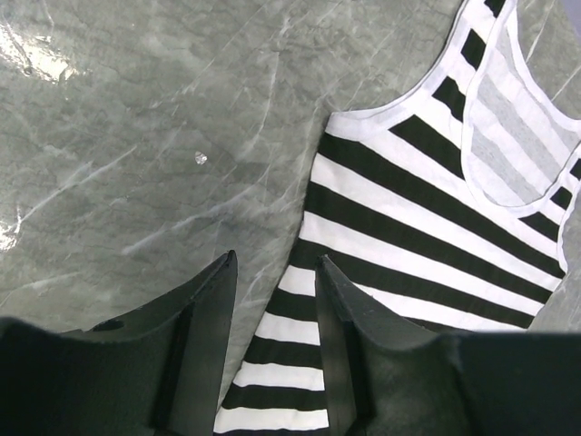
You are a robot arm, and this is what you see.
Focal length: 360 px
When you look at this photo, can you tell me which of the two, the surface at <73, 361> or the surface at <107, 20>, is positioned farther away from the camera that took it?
The surface at <107, 20>.
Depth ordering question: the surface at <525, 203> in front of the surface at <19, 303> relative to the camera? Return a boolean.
False
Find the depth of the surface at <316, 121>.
0.225 metres.
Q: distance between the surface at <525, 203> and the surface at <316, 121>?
0.282 metres.
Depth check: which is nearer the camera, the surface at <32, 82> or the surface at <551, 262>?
The surface at <32, 82>.
